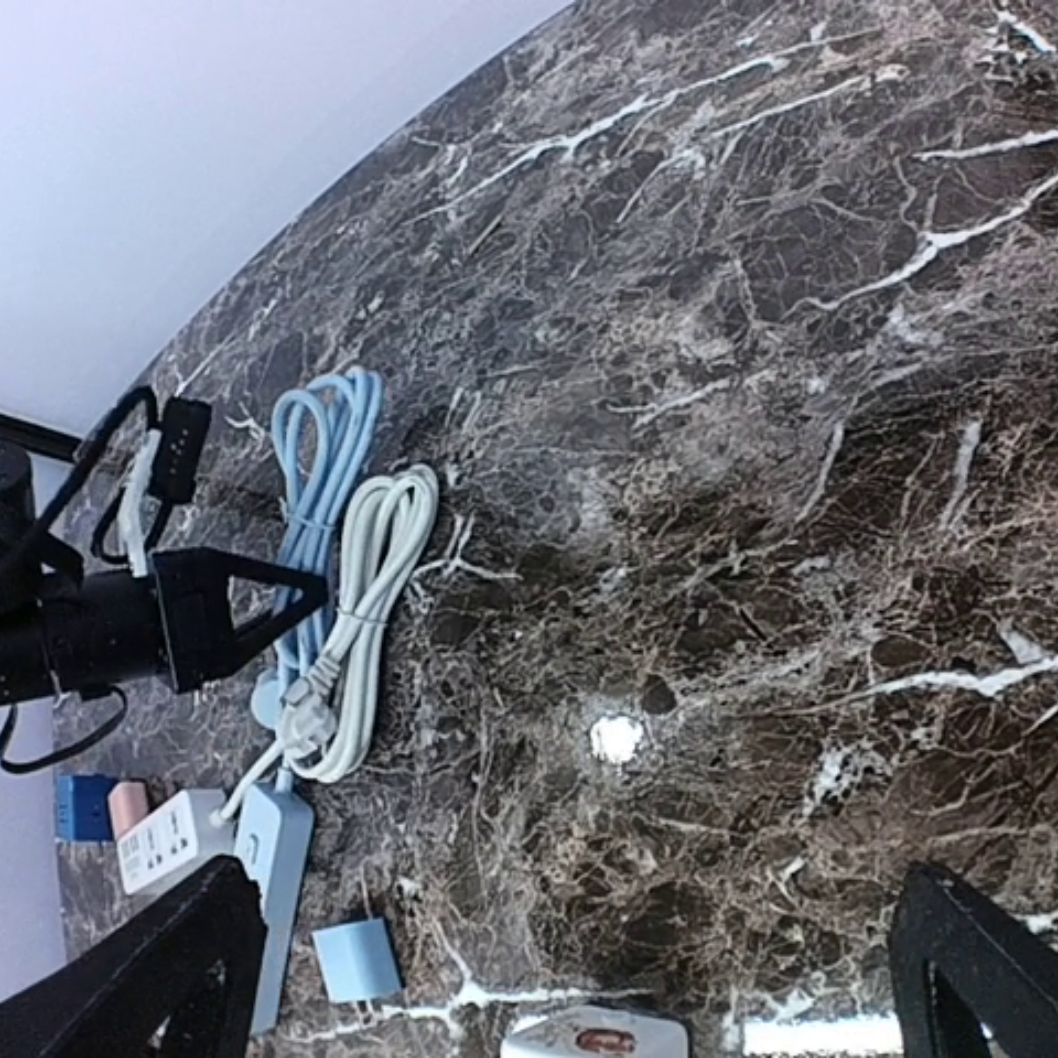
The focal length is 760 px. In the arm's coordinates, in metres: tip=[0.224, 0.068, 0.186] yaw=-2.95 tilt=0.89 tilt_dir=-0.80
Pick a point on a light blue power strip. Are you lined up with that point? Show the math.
Light blue power strip: pixel (272, 838)
Where the gripper would land if it went straight down: (880, 791)
Gap right in the image: about -0.325 m
Gap up in the image: about -0.042 m
Image right, in the arm's axes = (cos(yaw), sin(yaw)) = (cos(-2.95), sin(-2.95)) = (-0.982, -0.190)
Image up, in the arm's axes = (-sin(yaw), cos(yaw)) = (0.190, -0.982)
Move = gap right * image right + gap up * image up = -0.325 * (-0.982, -0.190) + (-0.042) * (0.190, -0.982) = (0.311, 0.103) m
Target = tip + move = (0.224, 0.068) + (0.311, 0.103) = (0.535, 0.171) m
Length of the move = sqrt(0.311^2 + 0.103^2) = 0.328 m
Lined up (within 0.02 m)? 0.328 >= 0.02, so no
